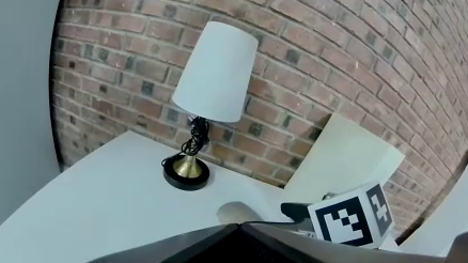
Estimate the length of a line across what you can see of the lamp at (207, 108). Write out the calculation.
True size ~ 13.8 cm
Edges: (173, 93), (236, 121)
Size in the image = sqrt((236 - 173)**2 + (121 - 93)**2) = 69 px
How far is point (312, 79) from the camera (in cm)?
43.0
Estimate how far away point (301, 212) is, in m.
0.285
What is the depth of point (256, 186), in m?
0.539
